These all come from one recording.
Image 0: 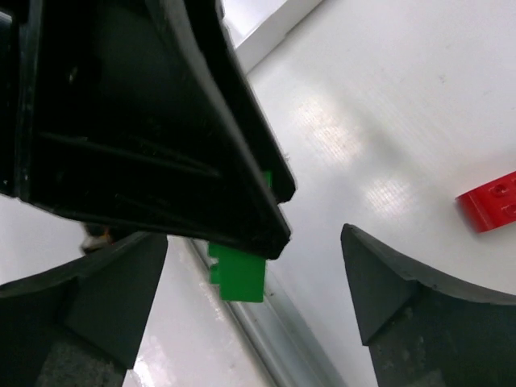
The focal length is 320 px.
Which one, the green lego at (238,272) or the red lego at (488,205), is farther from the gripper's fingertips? The red lego
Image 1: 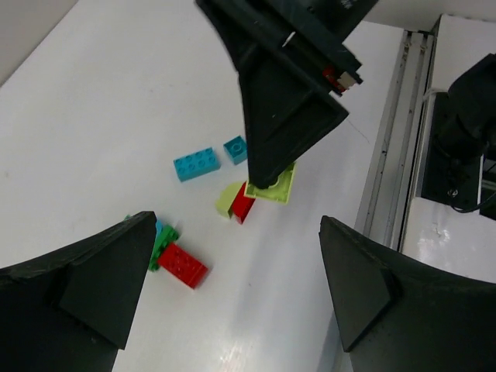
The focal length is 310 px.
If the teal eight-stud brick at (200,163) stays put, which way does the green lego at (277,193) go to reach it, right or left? Left
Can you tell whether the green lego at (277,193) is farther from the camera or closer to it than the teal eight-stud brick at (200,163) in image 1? Closer
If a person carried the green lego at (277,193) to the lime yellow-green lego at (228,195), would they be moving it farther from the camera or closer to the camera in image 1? Farther
